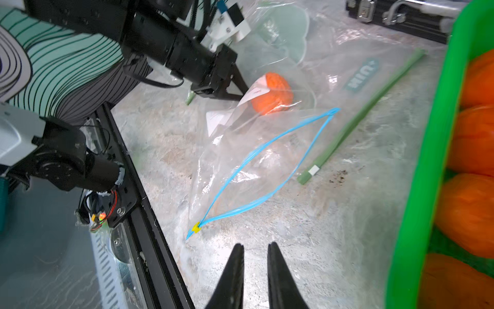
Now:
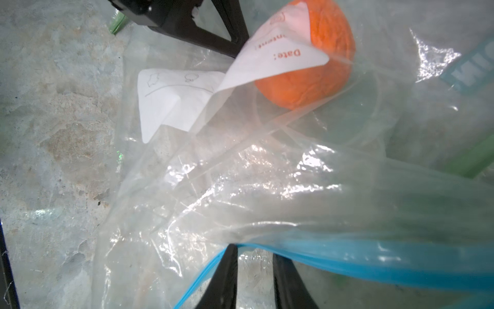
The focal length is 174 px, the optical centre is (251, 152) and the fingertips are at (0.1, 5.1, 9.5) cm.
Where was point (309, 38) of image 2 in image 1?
[266, 85]
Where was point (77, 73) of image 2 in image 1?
[172, 125]
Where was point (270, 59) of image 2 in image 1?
[251, 94]
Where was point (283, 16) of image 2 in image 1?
[256, 81]
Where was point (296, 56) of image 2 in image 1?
[259, 92]
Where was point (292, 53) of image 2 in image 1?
[258, 91]
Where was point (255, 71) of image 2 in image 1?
[247, 99]
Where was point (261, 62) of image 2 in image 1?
[249, 96]
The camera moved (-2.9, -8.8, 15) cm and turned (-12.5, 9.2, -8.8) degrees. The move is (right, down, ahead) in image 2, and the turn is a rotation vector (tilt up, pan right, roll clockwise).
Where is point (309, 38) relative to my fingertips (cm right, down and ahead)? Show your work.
Match in image 1: (266, 85)
Lens distortion: small
Without the rotation = (266, 85) rotated by (12.5, -9.2, 8.8) degrees = (252, 39)
Parallax in x = 252 - 309 = -57 px
Pixels from centre = 252 - 251 = 1 px
Depth = (focal length * move right - pixels from centre * move ahead) / parallax = (174 * (-2.9) - 1 * 15) / (-57) = (-504.6 - 15) / (-57) = -519.6 / (-57) = 9.1 cm
Right of the camera ~ 3.0 cm
Down from the camera ~ -5.6 cm
From the fingertips = (right, down, depth) - fingertips = (3.0, -5.6, 9.1) - (0.1, 5.1, 9.5) = (2.9, -10.7, -0.4) cm
Between the fingers? no
